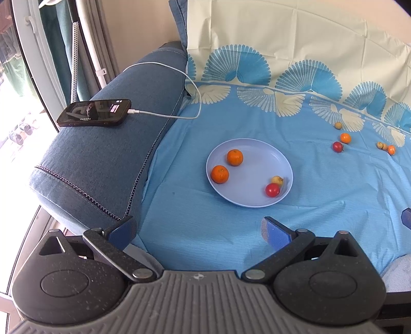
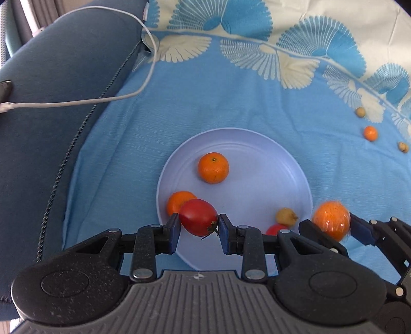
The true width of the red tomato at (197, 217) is 30 millimetres.
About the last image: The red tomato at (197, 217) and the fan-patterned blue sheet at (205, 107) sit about 217 millimetres from each other.
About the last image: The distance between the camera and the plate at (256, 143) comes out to 257 millimetres.
